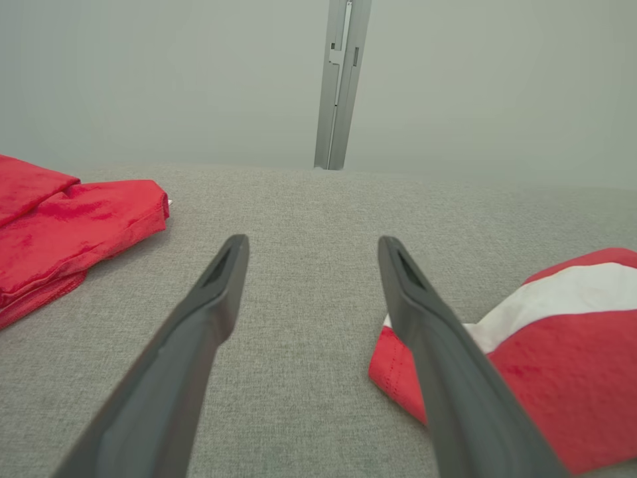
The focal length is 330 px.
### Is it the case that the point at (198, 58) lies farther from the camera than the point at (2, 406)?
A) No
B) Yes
B)

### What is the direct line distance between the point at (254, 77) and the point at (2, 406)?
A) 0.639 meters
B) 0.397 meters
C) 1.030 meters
A)

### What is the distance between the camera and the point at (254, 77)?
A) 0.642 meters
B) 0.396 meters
A)

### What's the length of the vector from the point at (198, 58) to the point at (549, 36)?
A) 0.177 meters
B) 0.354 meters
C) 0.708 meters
C)

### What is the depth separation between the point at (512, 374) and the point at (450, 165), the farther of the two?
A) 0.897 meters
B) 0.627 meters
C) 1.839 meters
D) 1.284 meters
B)

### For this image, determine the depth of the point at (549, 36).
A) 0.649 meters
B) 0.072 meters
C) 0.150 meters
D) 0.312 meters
A)

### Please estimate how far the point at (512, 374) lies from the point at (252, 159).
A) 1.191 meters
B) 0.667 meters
B)

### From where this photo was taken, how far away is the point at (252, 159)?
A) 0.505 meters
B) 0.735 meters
B)

